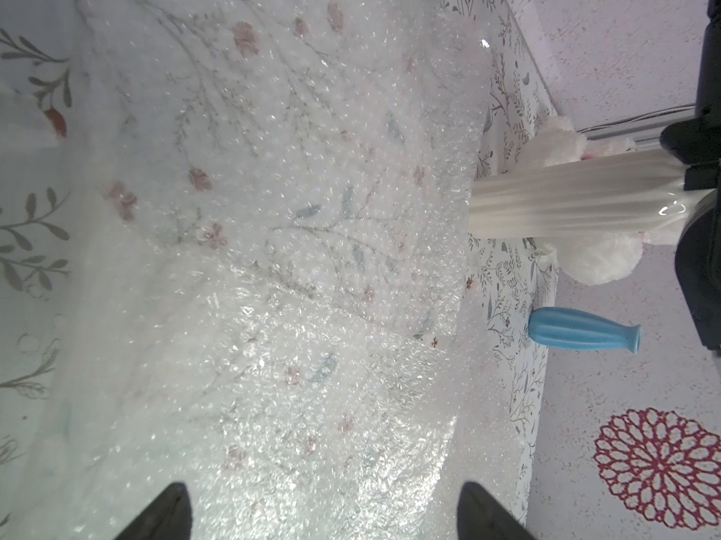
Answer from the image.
Need the closer of the bubble wrap at x=286, y=122 and the small blue vase to the camera. Answer: The bubble wrap is nearer.
Using depth, how far is the smooth pale tube at x=621, y=193 from the small blue vase at x=563, y=327? Answer: About 29 cm, straight-line.
Is the breadth of the small blue vase smaller than 3.2 cm? Answer: no
